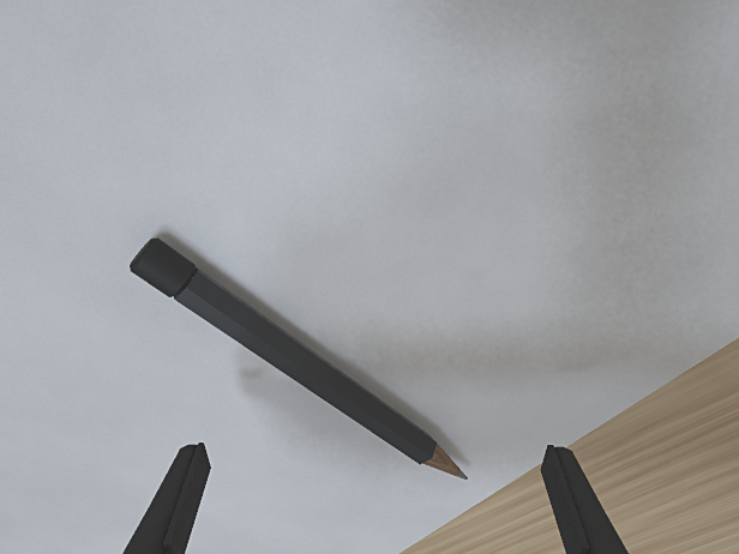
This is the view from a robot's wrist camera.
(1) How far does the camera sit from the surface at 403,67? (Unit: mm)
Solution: ~102 millimeters.
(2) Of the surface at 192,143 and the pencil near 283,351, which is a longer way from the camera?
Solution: The pencil near 283,351.
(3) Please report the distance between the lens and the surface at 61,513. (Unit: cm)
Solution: ~19.5 centimeters.
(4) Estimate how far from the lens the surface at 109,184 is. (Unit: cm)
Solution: ~11.6 centimeters.
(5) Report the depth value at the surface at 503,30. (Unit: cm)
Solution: ~9.8 centimeters.
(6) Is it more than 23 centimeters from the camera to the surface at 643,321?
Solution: No.
